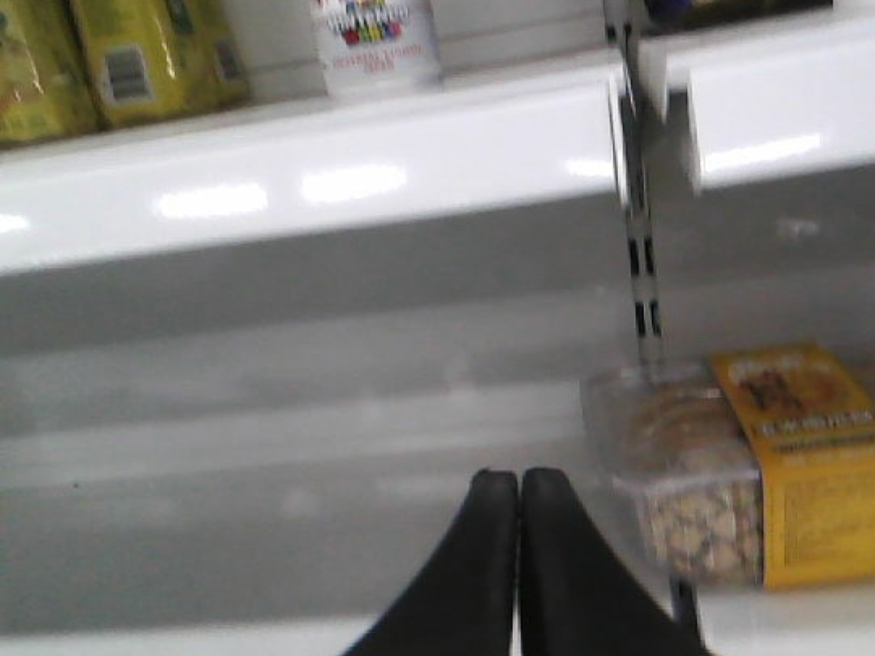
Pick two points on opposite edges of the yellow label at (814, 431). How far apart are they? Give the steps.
True size ≈ 15.2 cm
Endpoints: (793, 344), (851, 577)
Apparent size = √((851 - 793)² + (577 - 344)²) = 240 px
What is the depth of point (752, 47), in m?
0.209
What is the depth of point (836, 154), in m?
0.202
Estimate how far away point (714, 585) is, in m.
0.465
